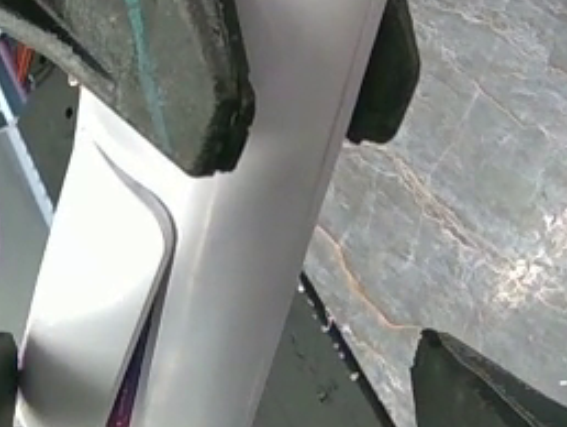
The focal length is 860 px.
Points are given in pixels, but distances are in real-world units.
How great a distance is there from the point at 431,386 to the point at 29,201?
1.247 ft

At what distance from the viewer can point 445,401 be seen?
0.127 metres

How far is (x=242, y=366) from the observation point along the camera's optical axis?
12.6 centimetres

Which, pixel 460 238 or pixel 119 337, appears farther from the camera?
pixel 460 238

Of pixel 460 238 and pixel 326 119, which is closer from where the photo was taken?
pixel 326 119

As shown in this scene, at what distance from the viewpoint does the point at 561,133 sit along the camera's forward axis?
265 mm

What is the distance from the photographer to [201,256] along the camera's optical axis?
0.114m

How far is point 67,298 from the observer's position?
13.1 cm

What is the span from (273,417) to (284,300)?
231mm

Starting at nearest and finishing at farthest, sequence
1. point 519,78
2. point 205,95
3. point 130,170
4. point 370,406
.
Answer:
point 205,95, point 130,170, point 519,78, point 370,406

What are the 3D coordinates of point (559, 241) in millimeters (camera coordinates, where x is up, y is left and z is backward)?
(-8, -83, -265)

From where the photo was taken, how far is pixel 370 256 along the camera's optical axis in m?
0.315

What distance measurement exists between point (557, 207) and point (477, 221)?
27 millimetres

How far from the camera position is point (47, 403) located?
138 millimetres

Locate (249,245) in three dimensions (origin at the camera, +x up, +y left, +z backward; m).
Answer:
(-0.004, 0.005, -0.114)

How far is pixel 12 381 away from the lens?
0.139 metres

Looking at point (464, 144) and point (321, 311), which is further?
point (321, 311)

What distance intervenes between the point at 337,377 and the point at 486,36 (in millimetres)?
133

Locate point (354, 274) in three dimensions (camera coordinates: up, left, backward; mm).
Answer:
(-22, -26, -319)

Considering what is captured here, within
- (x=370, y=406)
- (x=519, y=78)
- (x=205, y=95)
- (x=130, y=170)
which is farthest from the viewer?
(x=370, y=406)

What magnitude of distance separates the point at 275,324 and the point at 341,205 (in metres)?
0.201

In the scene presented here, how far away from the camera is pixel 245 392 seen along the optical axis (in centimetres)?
13.0

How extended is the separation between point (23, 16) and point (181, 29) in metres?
0.029
